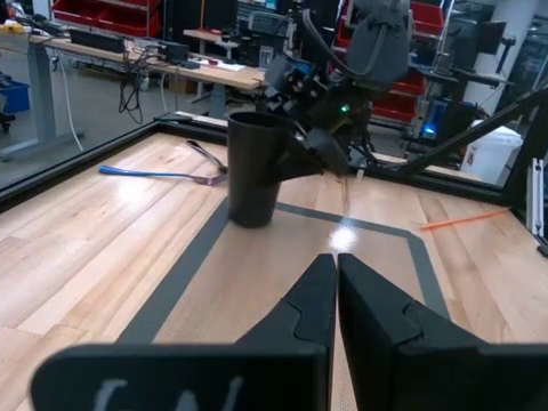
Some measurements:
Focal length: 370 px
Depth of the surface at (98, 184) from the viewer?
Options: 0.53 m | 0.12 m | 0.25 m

0.53 m

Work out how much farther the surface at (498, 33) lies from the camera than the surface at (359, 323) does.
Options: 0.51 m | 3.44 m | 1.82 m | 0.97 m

3.44 m

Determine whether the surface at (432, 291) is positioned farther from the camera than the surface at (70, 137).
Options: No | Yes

No

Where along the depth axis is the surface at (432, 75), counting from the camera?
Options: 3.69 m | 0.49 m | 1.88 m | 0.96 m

3.69 m

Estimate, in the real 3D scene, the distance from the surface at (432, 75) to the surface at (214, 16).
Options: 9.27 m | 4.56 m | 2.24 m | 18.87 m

2.24 m

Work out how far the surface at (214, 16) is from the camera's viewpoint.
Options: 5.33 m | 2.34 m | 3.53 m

3.53 m

